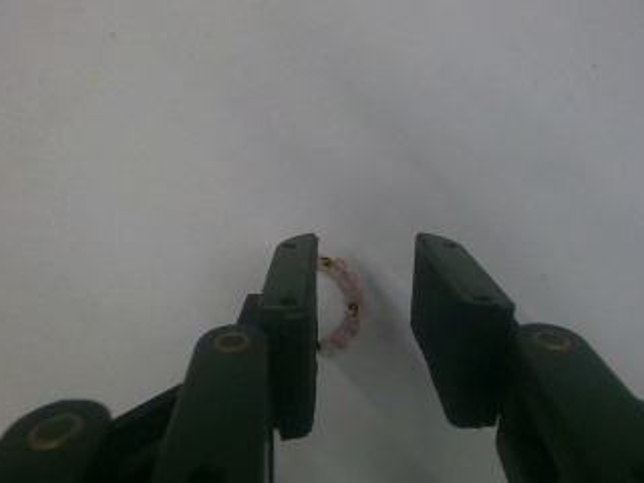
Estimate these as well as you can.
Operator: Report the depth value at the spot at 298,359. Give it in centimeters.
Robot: about 7.1 cm
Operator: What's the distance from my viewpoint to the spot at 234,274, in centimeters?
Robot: about 11.9 cm
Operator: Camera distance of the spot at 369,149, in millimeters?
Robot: about 128 mm
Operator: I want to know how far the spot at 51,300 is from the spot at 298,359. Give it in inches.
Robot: about 3.2 in
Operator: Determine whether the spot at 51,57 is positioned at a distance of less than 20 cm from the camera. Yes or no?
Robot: yes
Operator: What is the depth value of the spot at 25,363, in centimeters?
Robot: about 11.3 cm
